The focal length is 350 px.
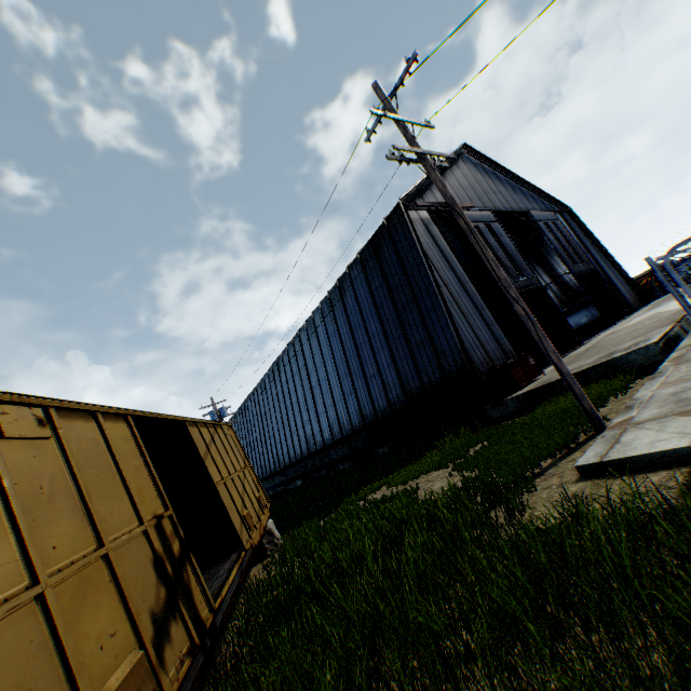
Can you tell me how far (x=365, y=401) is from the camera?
21.0 metres

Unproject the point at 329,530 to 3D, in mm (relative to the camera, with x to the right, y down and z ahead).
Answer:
(-373, 4409, 8227)

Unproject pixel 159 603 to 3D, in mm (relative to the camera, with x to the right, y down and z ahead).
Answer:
(-2047, 2830, 3797)

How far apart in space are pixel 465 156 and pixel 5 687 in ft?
102

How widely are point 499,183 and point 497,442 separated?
2459cm

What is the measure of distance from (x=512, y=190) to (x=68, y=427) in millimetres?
31790

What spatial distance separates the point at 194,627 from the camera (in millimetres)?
4195

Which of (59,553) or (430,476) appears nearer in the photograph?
(59,553)

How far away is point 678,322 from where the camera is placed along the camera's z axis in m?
11.2

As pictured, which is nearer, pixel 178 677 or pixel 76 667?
pixel 76 667

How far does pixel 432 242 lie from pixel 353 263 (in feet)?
17.6

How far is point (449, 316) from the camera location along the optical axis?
1608 centimetres

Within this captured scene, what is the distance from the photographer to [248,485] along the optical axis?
1071 cm

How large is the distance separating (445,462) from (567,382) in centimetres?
456

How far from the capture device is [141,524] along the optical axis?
4211mm

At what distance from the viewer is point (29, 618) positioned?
2.40 metres

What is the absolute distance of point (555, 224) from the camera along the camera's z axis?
2847cm

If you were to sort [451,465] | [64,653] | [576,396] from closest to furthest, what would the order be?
1. [64,653]
2. [576,396]
3. [451,465]

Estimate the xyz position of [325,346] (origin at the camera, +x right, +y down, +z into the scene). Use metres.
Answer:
(-1.45, 0.04, 25.12)

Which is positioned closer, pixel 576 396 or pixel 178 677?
pixel 178 677

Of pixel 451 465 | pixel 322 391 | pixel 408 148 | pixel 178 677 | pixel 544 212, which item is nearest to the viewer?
pixel 178 677

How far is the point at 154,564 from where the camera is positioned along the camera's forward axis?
4082 mm

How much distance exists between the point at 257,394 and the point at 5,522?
121 ft
